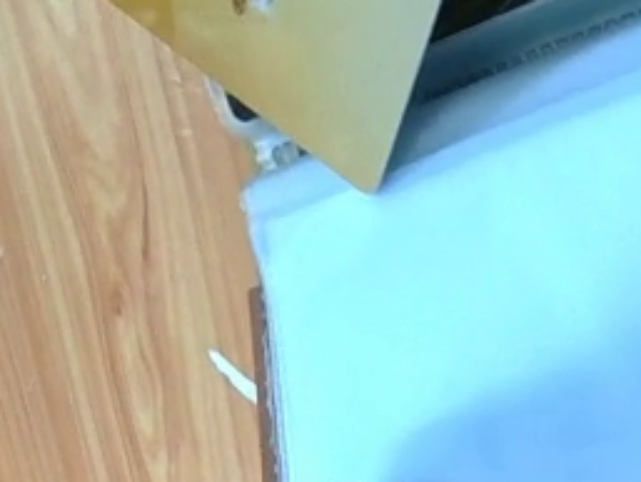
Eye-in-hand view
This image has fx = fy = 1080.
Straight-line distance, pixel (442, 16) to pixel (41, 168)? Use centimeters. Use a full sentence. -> The straight-line distance between pixel (442, 16) and pixel (41, 168) is 11.6 centimeters.
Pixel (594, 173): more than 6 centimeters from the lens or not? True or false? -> True
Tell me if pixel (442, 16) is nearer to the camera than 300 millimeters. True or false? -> True
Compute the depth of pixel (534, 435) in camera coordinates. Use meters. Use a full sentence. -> Looking through the camera, pixel (534, 435) is about 0.132 meters away.
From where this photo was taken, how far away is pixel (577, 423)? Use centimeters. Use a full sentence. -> Along the camera's viewing axis, pixel (577, 423) is 12.8 centimeters out.
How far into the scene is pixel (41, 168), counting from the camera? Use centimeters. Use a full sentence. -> Pixel (41, 168) appears at a camera distance of 23.2 centimeters.
